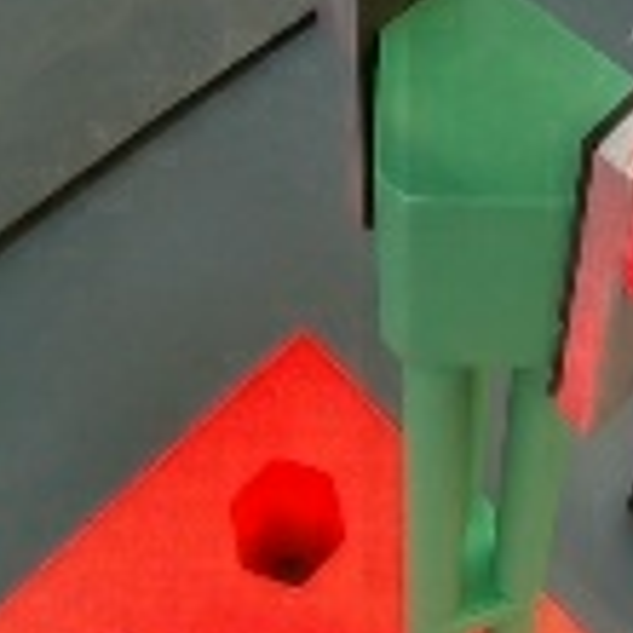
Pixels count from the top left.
the spot at (181, 227) distance to camera: 41 cm
the spot at (256, 422) camera distance: 29 cm
d(the spot at (77, 14), the spot at (158, 440)): 15 cm
depth gap the spot at (158, 440) vs the spot at (566, 624): 10 cm
Distance (the spot at (566, 624), the spot at (244, 77)): 28 cm
z offset the spot at (244, 77) from the spot at (382, 457): 18 cm
the spot at (77, 14) camera depth: 42 cm
